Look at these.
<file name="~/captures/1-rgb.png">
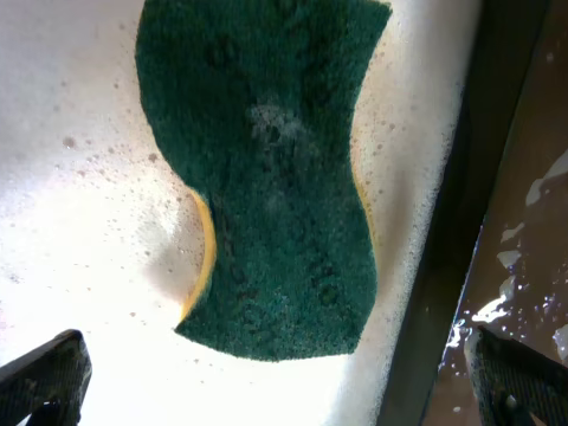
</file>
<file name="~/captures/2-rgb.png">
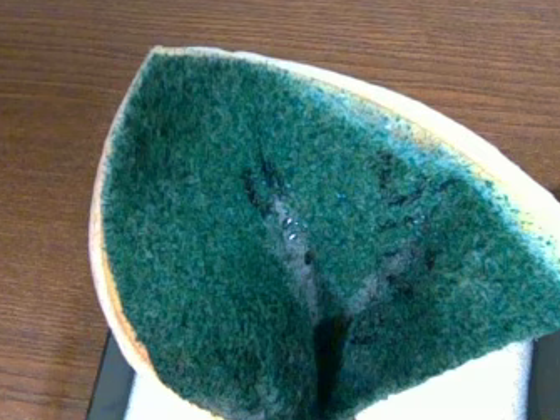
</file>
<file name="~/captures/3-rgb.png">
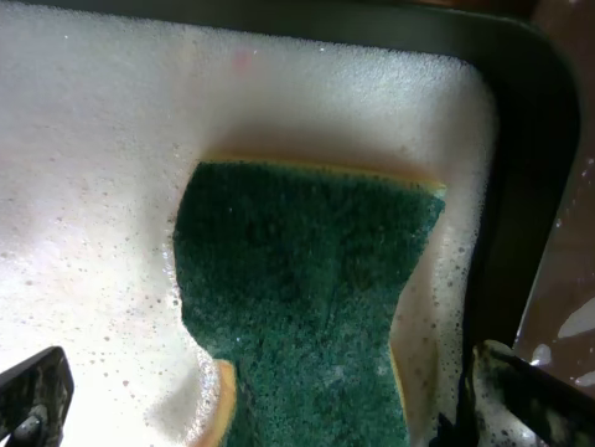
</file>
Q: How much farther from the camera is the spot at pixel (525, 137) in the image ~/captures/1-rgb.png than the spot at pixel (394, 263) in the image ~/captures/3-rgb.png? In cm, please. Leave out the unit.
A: 2.8
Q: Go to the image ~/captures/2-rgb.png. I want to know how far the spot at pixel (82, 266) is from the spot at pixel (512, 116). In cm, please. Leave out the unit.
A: 24.4
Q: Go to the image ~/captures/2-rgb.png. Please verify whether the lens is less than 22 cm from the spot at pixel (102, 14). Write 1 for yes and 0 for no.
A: 0
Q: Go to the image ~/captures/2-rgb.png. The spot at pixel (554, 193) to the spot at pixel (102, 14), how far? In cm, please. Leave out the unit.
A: 28.3
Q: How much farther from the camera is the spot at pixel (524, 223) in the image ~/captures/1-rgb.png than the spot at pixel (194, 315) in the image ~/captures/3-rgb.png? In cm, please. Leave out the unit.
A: 3.7
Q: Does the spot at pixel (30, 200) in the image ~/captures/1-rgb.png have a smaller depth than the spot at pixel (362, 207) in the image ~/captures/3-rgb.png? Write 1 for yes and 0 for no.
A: 0
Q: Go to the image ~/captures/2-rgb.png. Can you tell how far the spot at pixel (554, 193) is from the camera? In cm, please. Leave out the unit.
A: 27.4
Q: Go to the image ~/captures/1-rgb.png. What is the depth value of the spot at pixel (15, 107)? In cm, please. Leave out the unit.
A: 12.9
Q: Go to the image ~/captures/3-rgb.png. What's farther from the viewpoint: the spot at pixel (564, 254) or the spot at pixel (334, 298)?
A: spot at pixel (564, 254)
